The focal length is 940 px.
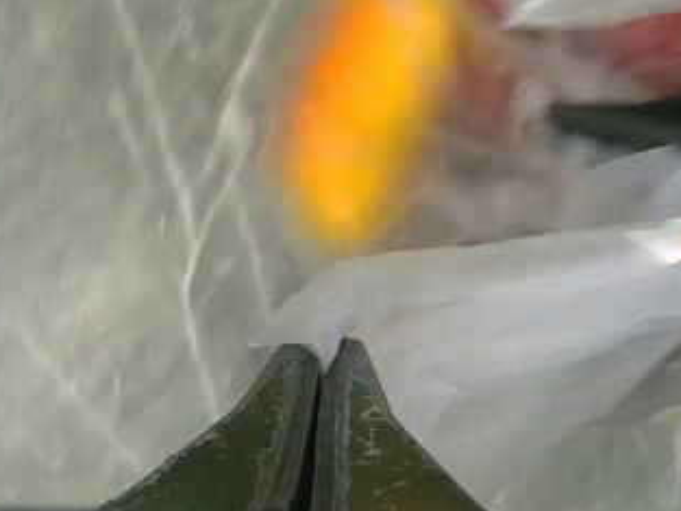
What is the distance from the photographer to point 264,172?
36.8 centimetres

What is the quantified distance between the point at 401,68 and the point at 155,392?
15.4 cm

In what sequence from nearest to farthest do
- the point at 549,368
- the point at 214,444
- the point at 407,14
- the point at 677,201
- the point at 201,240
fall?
the point at 214,444 → the point at 549,368 → the point at 677,201 → the point at 407,14 → the point at 201,240

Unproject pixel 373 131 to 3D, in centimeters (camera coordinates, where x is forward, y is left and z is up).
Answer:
(31.4, -1.1, 4.2)

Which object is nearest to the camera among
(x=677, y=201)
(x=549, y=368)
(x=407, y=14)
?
(x=549, y=368)

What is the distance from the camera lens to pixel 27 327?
1.164 ft

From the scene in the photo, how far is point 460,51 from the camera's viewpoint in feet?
1.103

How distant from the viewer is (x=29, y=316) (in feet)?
1.164

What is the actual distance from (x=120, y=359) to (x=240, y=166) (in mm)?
87

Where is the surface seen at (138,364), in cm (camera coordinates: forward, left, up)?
(36.0, 7.7, -4.1)

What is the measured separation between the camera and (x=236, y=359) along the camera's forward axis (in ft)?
1.195

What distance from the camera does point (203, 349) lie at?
36.3 centimetres

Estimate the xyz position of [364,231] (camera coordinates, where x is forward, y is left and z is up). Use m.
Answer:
(0.327, -0.009, 0.008)

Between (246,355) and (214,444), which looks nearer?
(214,444)

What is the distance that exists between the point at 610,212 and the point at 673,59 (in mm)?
113

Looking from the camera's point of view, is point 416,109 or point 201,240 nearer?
point 416,109

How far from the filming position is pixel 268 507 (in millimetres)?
81

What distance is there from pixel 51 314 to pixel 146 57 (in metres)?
0.104

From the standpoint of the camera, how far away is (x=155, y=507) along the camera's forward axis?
0.081 metres

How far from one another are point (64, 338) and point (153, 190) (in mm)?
65

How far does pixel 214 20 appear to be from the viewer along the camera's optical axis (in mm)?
366

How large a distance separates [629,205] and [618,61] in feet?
0.380
